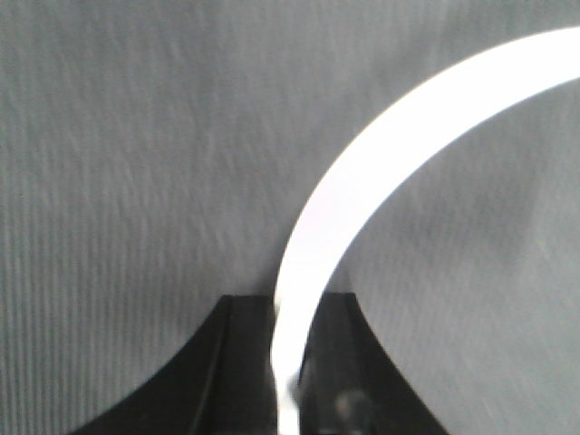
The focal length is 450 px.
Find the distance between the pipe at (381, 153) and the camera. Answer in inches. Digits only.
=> 3.9
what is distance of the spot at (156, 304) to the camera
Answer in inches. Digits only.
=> 4.7
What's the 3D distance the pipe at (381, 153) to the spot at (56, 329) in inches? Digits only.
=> 3.8
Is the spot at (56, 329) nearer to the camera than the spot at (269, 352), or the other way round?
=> spot at (269, 352)
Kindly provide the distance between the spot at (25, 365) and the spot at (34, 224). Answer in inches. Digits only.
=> 1.7
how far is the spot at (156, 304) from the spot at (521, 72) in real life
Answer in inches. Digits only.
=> 4.1
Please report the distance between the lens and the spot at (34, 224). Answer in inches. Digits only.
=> 4.4
